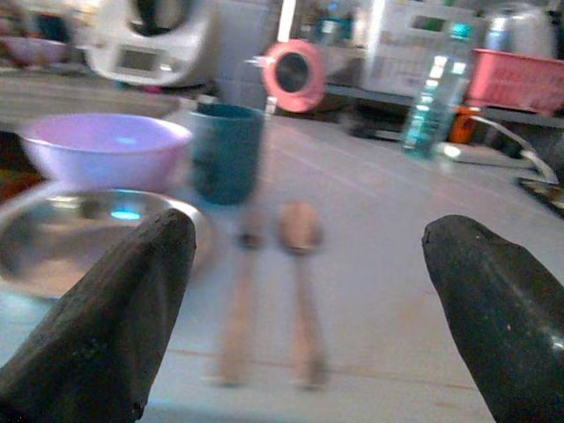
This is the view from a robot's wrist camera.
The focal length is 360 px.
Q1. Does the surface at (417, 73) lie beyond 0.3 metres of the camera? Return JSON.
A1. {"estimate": true}

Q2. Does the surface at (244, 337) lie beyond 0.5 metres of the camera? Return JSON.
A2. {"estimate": false}

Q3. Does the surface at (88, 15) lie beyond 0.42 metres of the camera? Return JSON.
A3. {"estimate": true}

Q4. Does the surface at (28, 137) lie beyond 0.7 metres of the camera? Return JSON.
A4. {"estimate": false}

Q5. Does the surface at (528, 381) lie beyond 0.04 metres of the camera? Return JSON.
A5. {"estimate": true}

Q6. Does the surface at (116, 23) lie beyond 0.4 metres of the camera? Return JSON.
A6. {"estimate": true}

